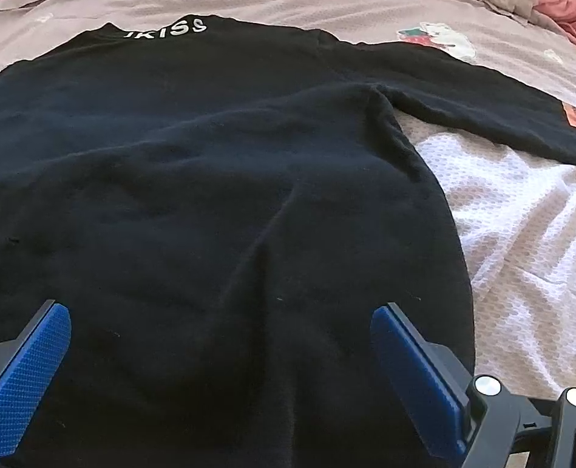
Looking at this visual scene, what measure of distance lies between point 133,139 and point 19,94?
18.3 centimetres

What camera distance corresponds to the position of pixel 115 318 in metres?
0.153

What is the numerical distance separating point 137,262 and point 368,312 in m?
0.111

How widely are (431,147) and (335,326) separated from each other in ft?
0.492

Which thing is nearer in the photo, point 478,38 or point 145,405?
point 145,405

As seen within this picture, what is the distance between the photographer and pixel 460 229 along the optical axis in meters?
0.197

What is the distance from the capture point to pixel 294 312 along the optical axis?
0.157m

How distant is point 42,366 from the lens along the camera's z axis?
0.276 feet

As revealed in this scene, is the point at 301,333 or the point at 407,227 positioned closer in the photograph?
the point at 301,333

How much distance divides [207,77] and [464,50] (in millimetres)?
301

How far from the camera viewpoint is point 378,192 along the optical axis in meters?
0.199

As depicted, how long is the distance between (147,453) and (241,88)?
0.859ft

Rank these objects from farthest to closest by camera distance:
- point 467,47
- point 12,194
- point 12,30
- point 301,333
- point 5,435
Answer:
point 12,30
point 467,47
point 12,194
point 301,333
point 5,435

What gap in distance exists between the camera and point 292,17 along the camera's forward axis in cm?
40.1

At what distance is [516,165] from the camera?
0.237 m

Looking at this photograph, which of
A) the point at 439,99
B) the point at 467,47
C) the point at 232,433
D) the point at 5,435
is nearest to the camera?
the point at 5,435

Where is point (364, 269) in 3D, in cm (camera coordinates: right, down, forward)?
(3.6, 1.7, 17.3)

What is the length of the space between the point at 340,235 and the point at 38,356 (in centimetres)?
14.0

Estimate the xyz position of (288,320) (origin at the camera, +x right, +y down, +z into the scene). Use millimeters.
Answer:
(1, 36, 155)

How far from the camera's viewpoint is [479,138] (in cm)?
25.7

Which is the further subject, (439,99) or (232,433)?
(439,99)

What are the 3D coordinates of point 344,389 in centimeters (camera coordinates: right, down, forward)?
(2.5, 6.4, 14.5)

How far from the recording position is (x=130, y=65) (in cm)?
30.8
